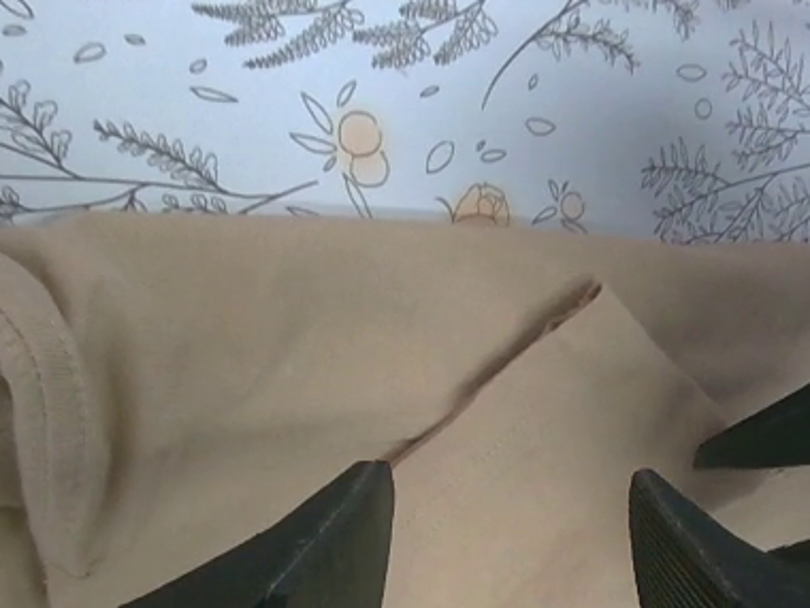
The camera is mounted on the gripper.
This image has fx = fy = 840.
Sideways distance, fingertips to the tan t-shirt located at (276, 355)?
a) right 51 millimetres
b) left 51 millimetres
b
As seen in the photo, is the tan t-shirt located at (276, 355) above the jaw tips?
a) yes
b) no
a
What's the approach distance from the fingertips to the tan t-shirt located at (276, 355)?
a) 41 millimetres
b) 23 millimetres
a
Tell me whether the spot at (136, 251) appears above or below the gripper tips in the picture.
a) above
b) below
a
